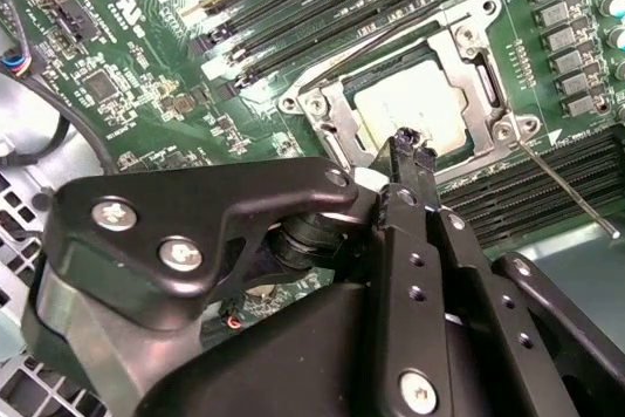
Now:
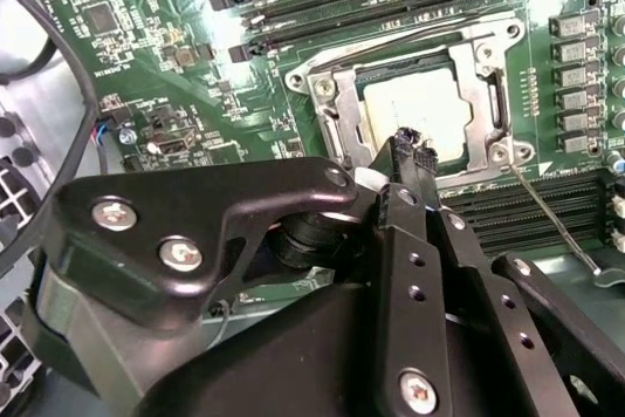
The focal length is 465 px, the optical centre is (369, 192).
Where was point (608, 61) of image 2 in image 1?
[595, 14]
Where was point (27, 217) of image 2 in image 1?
hidden
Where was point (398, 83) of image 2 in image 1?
[386, 85]
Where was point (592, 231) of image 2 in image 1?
[620, 191]
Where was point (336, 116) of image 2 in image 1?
[334, 129]
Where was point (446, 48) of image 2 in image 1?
[425, 40]
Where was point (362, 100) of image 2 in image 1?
[354, 108]
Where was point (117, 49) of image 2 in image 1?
[121, 110]
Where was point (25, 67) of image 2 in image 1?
[47, 143]
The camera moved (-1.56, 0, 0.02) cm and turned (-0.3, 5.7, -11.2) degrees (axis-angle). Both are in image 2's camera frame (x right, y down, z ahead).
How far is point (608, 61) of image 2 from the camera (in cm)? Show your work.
Match in image 1: (595, 14)
Lens distortion: small
With the camera's turn undone = (595, 14) rotated by (0.3, -5.7, 11.2) degrees = (569, 60)
Parallax in x = 569 - 608 = -39 px
Pixels from centre = 569 - 369 = 200 px
Depth = (focal length * move right - pixels from centre * move ahead) / parallax = (465 * (-1.56) - 200 * 0.02) / (-39) = (-725.4 - 4) / (-39) = -729.4 / (-39) = 18.7 cm
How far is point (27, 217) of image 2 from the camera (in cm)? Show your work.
Match in image 1: hidden, so can't triangulate
Estimated depth ≈ 23.9 cm
